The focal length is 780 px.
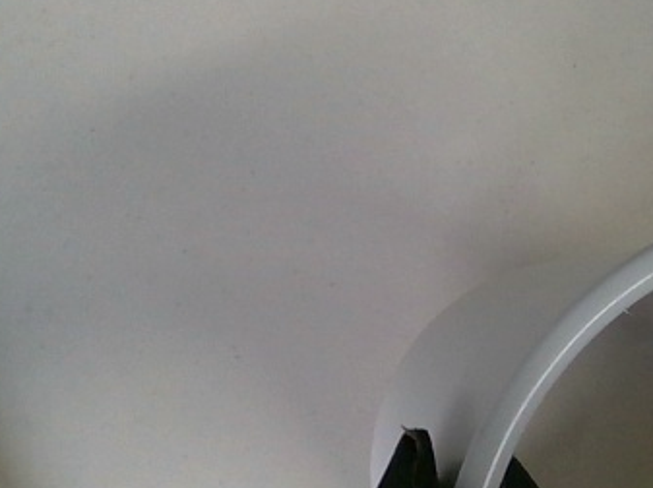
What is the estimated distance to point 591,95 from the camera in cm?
20.8

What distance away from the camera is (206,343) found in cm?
19.0

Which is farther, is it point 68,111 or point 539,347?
point 68,111

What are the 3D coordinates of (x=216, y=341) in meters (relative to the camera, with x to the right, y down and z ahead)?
(-0.027, 0.024, 0.190)

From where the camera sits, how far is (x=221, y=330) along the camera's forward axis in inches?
7.52

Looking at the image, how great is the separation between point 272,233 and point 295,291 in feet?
0.05

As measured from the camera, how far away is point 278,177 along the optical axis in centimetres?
19.9

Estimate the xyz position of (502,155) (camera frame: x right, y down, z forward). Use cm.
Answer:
(4.7, -2.3, 20.3)

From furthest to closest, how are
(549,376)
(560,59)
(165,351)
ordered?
(560,59), (165,351), (549,376)

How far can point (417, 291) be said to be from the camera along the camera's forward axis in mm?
195

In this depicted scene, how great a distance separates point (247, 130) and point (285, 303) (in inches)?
1.79

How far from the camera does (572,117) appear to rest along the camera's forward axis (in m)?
0.21

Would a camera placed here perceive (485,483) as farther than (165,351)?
No

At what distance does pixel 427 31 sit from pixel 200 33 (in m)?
0.06

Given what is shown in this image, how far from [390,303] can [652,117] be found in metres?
0.09

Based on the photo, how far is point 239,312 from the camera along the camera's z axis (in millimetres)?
192

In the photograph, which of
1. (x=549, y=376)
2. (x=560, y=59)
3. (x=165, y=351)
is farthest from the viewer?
(x=560, y=59)

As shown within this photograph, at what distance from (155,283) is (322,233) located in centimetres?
4.3

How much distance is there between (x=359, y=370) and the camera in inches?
7.49

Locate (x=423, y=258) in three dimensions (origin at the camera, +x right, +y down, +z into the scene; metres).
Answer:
(0.025, 0.004, 0.196)

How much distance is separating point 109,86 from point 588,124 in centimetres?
12.5

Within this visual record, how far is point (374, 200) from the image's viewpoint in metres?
0.20

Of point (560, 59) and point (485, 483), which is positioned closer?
point (485, 483)
